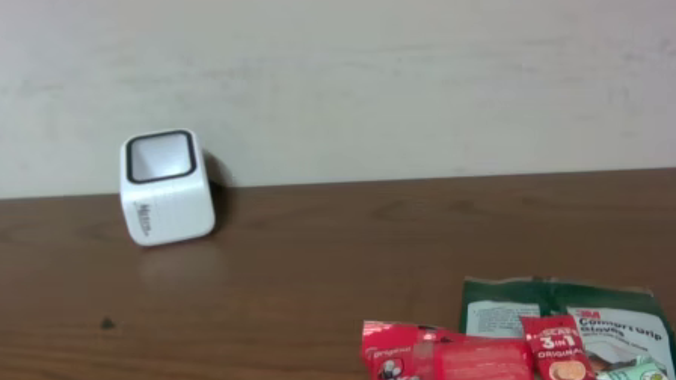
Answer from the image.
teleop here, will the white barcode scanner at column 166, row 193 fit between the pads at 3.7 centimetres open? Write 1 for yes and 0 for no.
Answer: 0
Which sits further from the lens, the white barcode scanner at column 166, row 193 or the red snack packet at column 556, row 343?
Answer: white barcode scanner
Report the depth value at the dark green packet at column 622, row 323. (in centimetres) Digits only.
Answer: 33.2
